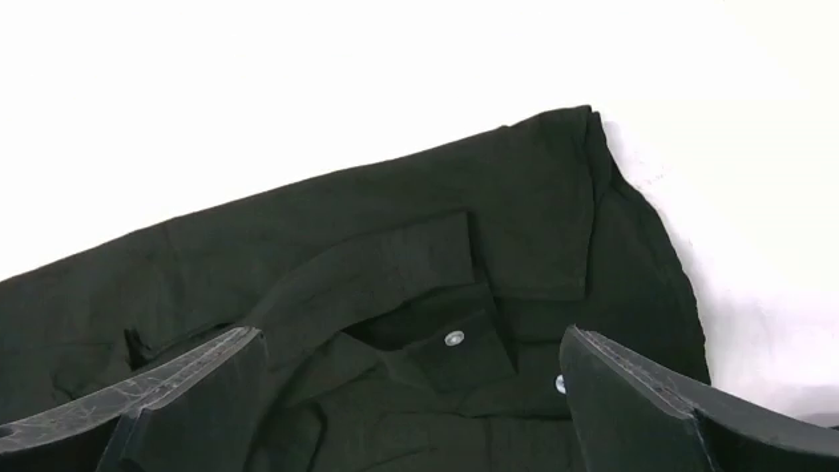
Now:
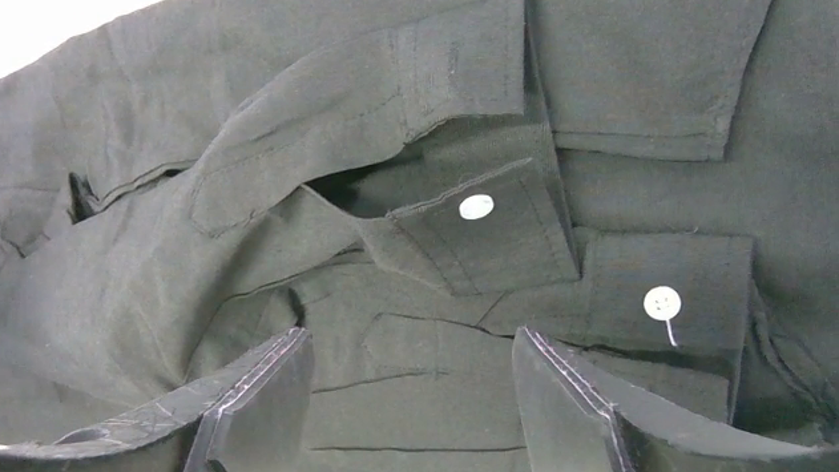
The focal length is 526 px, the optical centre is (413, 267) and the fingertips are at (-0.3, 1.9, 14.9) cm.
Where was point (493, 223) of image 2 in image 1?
[463, 346]
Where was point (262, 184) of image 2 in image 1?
[310, 332]
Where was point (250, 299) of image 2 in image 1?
[290, 413]
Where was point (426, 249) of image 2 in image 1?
[423, 365]
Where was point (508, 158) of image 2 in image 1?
[468, 308]
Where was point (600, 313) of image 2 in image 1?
[531, 394]
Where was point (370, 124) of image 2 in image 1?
[379, 290]
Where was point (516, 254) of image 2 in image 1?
[477, 363]
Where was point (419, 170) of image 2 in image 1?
[411, 317]
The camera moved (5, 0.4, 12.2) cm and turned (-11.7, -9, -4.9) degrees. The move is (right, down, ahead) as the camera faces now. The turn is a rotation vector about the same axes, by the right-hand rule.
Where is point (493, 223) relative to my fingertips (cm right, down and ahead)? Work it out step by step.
Match in image 1: (463, 346)
Lens distortion: small
Corrected for the turn = (463, 346) rotated by (11.7, 9, 4.9) degrees = (545, 246)
Shift in x = 545 - 493 = 52 px
Pixels from centre = 545 - 413 = 132 px
Depth = (focal length * move right - pixels from centre * move ahead) / shift = (526 * 5 - 132 * 12.2) / 52 = (2630 - 1610.4) / 52 = 1019.6 / 52 = 19.6 cm
Right of the camera = (x - centre x) * depth / focal length = (493 - 413) * 19.6 / 526 = 3.0 cm
Down from the camera = (y - centre y) * depth / focal length = (223 - 267) * 19.6 / 526 = -1.6 cm
From the fingertips = (right, down, depth) - fingertips = (3.0, -1.6, 19.6) - (-0.3, 1.9, 14.9) = (3.3, -3.5, 4.7) cm
Between the fingers? no
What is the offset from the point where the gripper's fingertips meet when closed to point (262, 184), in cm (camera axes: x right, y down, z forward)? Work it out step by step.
Match in image 1: (310, 332)
Lens distortion: small
Corrected for the turn = (310, 332) rotated by (11.7, 9, 4.9) degrees = (394, 219)
Shift in x = 394 - 262 = 132 px
Pixels from centre = 394 - 413 = -19 px
Depth = (focal length * move right - pixels from centre * move ahead) / shift = (526 * 5 - (-19) * 12.2) / 132 = (2630 - (-231.8)) / 132 = 2861.8 / 132 = 21.7 cm
Right of the camera = (x - centre x) * depth / focal length = (262 - 413) * 21.7 / 526 = -6.2 cm
Down from the camera = (y - centre y) * depth / focal length = (184 - 267) * 21.7 / 526 = -3.4 cm
From the fingertips = (right, down, depth) - fingertips = (-6.2, -3.4, 21.7) - (-0.3, 1.9, 14.9) = (-5.9, -5.3, 6.8) cm
Between the fingers? no
